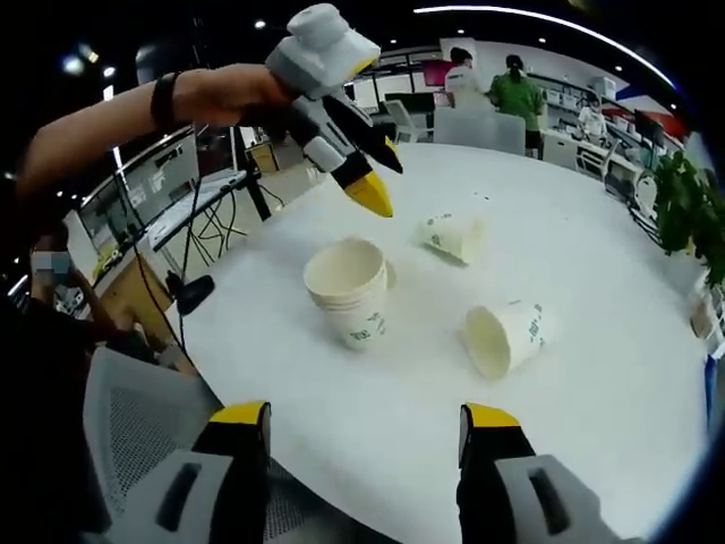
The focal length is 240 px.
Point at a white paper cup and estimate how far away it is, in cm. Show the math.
Pixel: (346, 277)
Endpoints: (325, 311), (387, 269)
Apparent span = √((387 − 325)² + (311 − 269)²) = 75 px
Actual span ≈ 6.5 cm
Depth = focal length × actual span / apparent span = 240 × 6.5 / 75 = 20.8 cm
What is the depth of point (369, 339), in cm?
24.6
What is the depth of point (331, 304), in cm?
19.7
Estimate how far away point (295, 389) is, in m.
0.239
